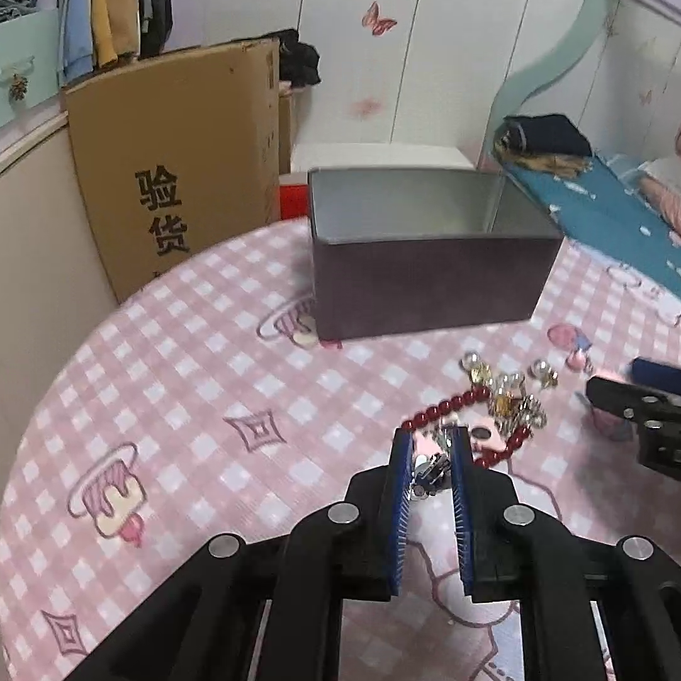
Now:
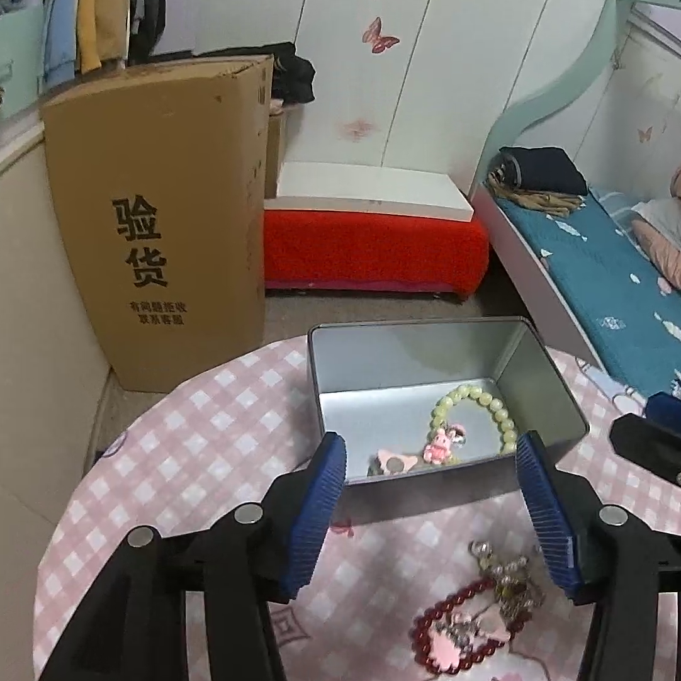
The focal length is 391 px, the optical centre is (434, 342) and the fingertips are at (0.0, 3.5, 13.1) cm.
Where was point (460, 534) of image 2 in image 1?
[450, 351]
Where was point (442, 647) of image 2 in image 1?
[428, 455]
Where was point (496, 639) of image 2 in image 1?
[491, 449]
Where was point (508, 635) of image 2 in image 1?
[505, 447]
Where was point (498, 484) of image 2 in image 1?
[491, 315]
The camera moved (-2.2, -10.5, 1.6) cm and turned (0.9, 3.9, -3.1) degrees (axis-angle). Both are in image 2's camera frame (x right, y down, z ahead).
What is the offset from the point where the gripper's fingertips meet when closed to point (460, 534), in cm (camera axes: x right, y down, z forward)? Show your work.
Same point in image 1: (450, 351)
Lens distortion: too large to triangulate
Depth by eye: about 21.3 cm
Right of the camera: about 1.5 cm
Down from the camera: about 11.4 cm
Offset = (right, down, depth) - fingertips = (1.5, 11.4, 21.3) - (0.0, 3.5, 13.1) = (1.5, 7.9, 8.2) cm
Would the fingertips close on that exact spot? no
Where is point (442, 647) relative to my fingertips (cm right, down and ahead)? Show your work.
Same point in image 1: (428, 455)
Lens distortion: too large to triangulate
Depth by eye: about 15.5 cm
Right of the camera: about 0.4 cm
Down from the camera: about 15.7 cm
Offset = (right, down, depth) - fingertips = (0.4, 15.7, 15.5) - (0.0, 3.5, 13.1) = (0.4, 12.2, 2.4) cm
Would the fingertips close on that exact spot? no
